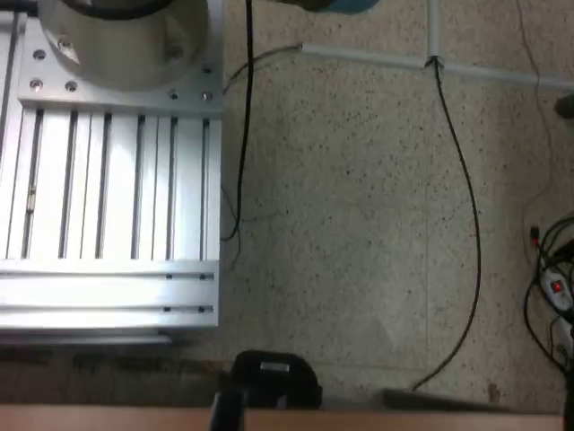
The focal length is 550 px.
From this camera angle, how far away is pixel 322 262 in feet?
4.70

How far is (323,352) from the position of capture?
138.0 cm

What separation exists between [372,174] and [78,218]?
1112mm

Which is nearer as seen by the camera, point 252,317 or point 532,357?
point 252,317

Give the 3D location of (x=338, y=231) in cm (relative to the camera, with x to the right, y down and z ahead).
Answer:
(14.0, 3.7, 146.2)

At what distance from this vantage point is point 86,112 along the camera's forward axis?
536mm

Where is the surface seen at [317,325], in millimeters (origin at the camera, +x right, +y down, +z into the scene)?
(81, 275, 1392)

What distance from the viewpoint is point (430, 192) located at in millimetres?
1548

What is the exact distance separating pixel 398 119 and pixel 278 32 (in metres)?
0.43

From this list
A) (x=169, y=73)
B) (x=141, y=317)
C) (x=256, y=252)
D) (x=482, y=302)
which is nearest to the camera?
(x=141, y=317)

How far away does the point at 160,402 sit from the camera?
1.29m

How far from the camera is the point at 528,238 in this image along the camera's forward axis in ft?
5.17

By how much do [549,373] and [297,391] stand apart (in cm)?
93.4

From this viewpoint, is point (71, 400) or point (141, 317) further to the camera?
point (71, 400)

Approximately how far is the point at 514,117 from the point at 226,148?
2.902ft

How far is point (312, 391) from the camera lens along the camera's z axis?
2.894 feet

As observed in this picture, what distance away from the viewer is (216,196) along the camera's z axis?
547mm

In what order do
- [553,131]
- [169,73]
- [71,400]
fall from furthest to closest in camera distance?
[553,131] > [71,400] > [169,73]

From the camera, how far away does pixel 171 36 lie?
1.668 feet

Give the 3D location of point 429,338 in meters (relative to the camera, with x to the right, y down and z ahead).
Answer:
(0.373, 0.316, 1.440)

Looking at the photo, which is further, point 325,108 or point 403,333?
point 325,108

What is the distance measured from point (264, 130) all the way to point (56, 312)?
3.529 ft

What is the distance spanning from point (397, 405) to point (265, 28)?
1.07 m
